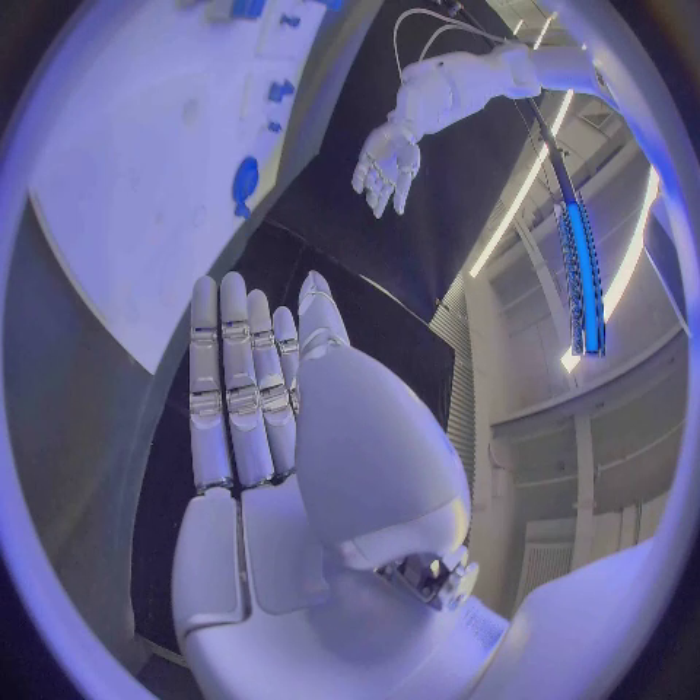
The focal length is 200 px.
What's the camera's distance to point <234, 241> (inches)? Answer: 11.4
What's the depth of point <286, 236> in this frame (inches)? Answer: 38.0
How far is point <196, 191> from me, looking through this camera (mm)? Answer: 140
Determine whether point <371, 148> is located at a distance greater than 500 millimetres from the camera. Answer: No.
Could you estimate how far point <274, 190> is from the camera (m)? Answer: 0.369
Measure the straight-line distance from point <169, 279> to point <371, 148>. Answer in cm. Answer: 33.2
